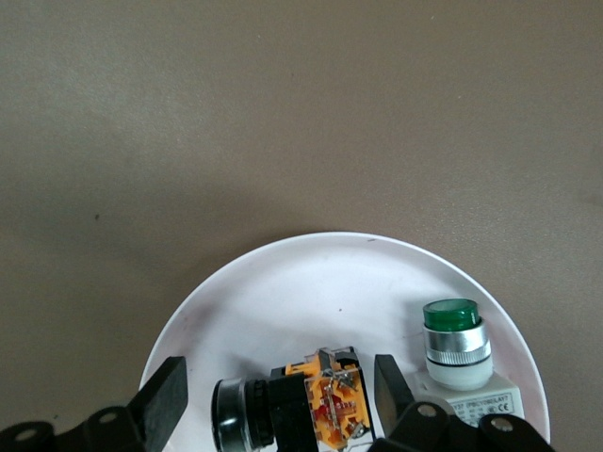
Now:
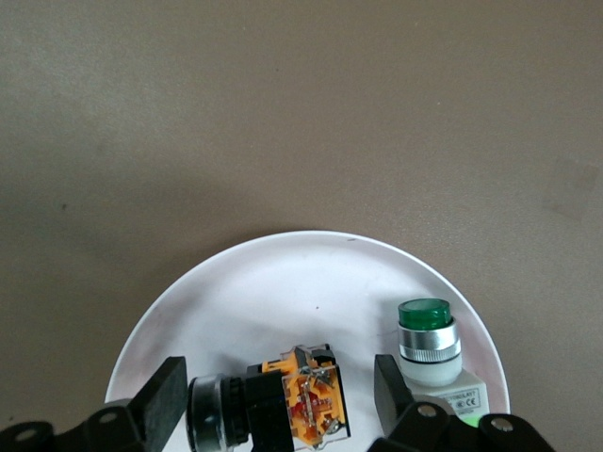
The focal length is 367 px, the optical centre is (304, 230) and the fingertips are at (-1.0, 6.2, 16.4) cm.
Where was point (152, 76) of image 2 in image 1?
[173, 89]
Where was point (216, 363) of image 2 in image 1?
[241, 366]
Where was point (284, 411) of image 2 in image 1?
[307, 413]
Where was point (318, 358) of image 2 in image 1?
[342, 360]
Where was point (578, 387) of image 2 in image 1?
out of view
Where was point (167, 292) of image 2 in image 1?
[191, 296]
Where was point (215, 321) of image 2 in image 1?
[239, 324]
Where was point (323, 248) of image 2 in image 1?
[344, 249]
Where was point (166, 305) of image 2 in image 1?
[191, 309]
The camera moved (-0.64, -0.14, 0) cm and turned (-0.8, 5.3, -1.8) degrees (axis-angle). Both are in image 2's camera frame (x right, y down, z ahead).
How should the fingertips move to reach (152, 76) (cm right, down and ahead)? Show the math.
Match in image 1: (173, 89)
Lens distortion: small, but the parallax is too slight for a reliable depth
Estimated depth ≈ 17.2 cm
Right of the camera = (x - centre x) · depth / focal length = (152 - 304) · 17.2 / 367 = -7.1 cm
Down from the camera = (y - centre y) · depth / focal length = (76 - 230) · 17.2 / 367 = -7.2 cm
Offset = (right, down, depth) - fingertips = (-7.1, -7.2, 17.2) - (-1.0, 6.2, 16.4) = (-6.1, -13.4, 0.8) cm
Is that point where the fingertips would close? no
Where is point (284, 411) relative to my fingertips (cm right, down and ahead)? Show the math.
Match in image 1: (307, 413)
Lens distortion: small
With the camera's turn undone = (307, 413) rotated by (0.8, -5.3, 1.8) degrees = (267, 407)
Parallax in x = 267 - 284 = -17 px
Pixels from centre = 267 - 304 = -37 px
Depth = (focal length · move right - pixels from centre · move ahead) / parallax = (367 · (-0.64) - (-37) · 0) / (-17) = (-234.88 - 0) / (-17) = -234.88 / (-17) = 13.8 cm
Right of the camera = (x - centre x) · depth / focal length = (284 - 304) · 13.8 / 367 = -0.8 cm
Down from the camera = (y - centre y) · depth / focal length = (411 - 230) · 13.8 / 367 = 6.8 cm
Offset = (right, down, depth) - fingertips = (-0.8, 6.8, 13.8) - (-1.0, 6.2, 16.4) = (0.2, 0.6, -2.6) cm
Is that point where the fingertips would close? maybe
